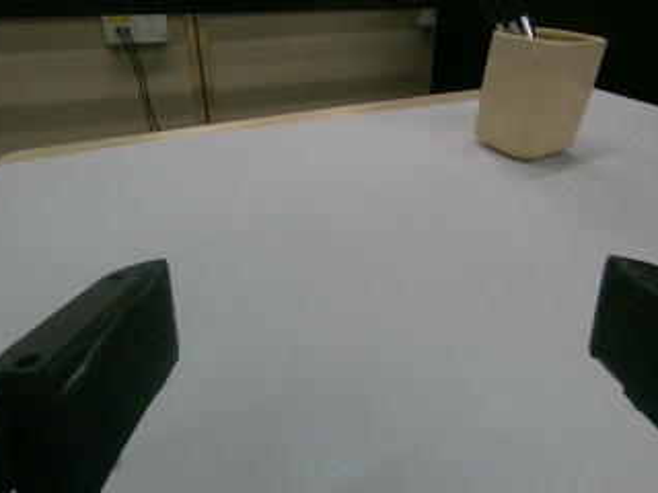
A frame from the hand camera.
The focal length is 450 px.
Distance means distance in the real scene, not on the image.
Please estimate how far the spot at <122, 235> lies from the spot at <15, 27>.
I'd say 1218 millimeters.
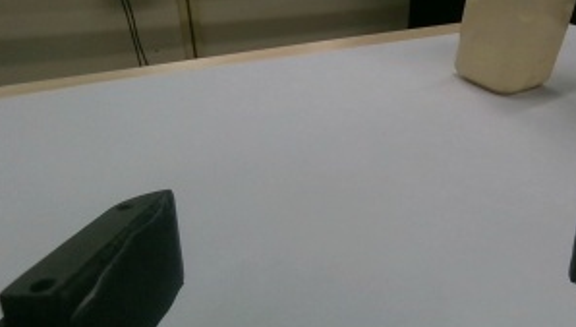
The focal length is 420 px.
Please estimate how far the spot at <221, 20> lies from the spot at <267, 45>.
I'd say 206 millimeters.
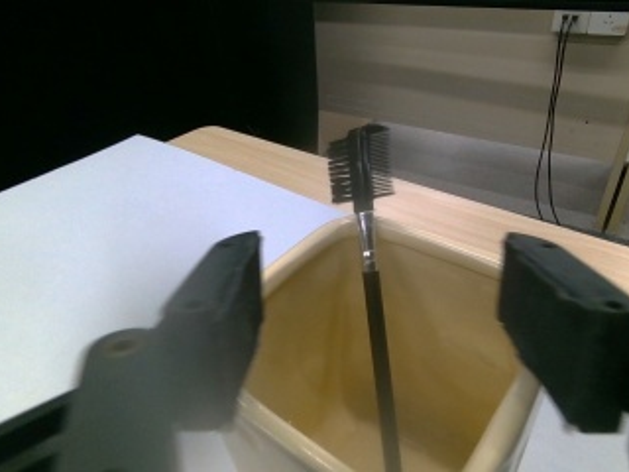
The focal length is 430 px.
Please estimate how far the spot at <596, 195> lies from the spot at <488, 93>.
I'd say 457 millimeters.
